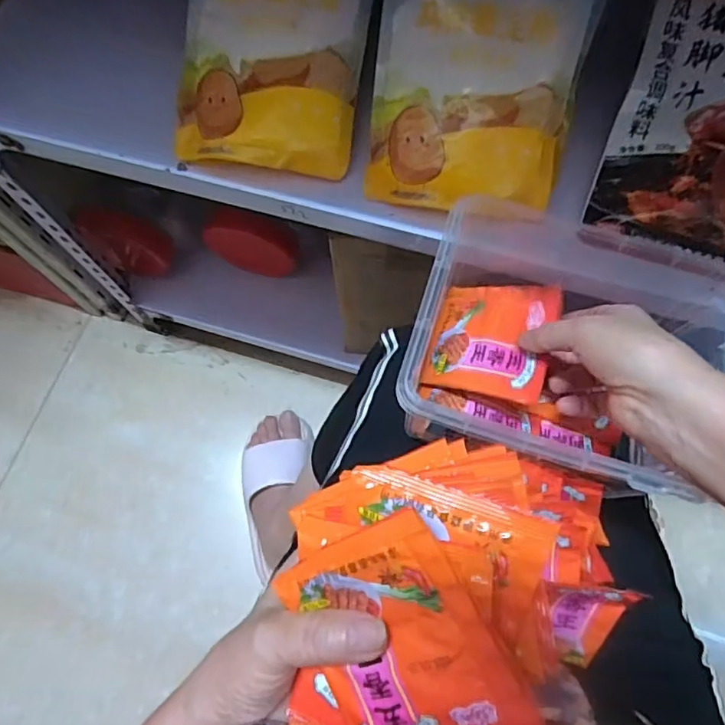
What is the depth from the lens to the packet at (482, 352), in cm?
41.7
